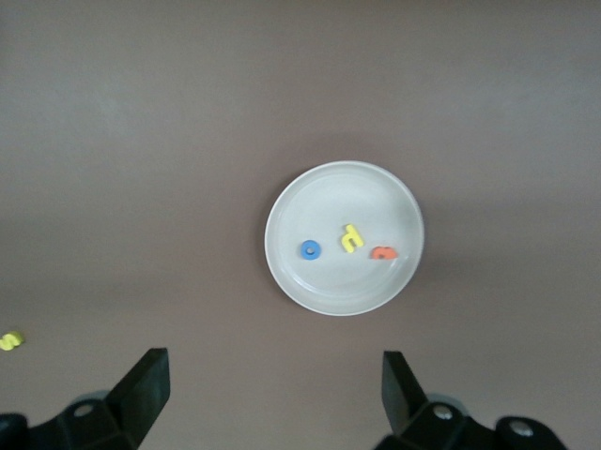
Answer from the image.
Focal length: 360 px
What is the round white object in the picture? A plate
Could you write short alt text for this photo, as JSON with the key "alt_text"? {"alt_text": "Small colorful pieces on a white plate, seen from above, with two dark gripper fingers at the bottom edge"}
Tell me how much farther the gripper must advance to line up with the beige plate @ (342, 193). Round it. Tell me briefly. About 12 inches, forward only.
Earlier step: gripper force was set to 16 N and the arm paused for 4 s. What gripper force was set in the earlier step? 16 N
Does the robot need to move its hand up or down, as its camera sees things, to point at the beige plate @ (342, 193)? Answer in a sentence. That's a move up.
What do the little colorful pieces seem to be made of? Foam or plastic, it seems
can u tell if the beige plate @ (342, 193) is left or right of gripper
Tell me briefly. Right, no doubt.
